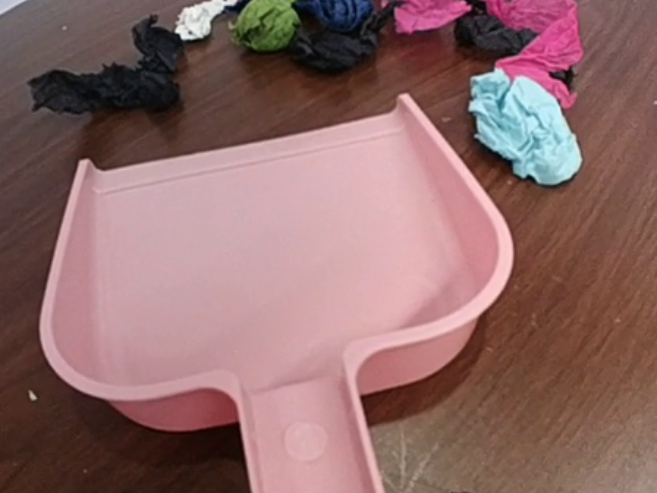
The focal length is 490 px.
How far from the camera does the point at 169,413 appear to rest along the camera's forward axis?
11.4 centimetres

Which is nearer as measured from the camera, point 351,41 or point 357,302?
point 357,302

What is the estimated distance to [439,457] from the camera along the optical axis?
12.6 cm

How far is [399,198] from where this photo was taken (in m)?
0.184

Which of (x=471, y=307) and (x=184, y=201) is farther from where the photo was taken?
(x=184, y=201)

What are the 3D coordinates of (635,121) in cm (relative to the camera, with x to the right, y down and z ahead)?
(15.7, -6.4, 21.5)

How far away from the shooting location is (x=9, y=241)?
0.184 metres

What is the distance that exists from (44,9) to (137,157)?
0.286 m

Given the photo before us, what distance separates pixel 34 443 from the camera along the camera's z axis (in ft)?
0.425

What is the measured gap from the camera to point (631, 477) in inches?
4.56

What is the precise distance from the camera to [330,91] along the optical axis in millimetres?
233

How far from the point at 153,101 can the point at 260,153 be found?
0.071 meters

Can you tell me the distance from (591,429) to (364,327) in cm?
7.8

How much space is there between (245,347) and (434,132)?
0.104 meters

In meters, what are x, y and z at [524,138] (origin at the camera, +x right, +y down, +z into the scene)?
(0.079, -0.044, 0.187)

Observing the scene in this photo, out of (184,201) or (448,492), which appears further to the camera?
(184,201)

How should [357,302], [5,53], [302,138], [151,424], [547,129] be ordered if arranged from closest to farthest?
1. [151,424]
2. [357,302]
3. [547,129]
4. [302,138]
5. [5,53]

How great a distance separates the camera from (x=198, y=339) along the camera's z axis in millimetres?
151

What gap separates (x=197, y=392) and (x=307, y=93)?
167 millimetres

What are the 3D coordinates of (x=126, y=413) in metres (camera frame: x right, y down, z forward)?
(-0.052, 0.043, 0.115)

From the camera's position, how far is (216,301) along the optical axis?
160mm

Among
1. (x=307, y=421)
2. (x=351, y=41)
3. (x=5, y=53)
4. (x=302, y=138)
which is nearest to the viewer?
(x=307, y=421)

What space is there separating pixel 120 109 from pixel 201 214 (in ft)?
0.332
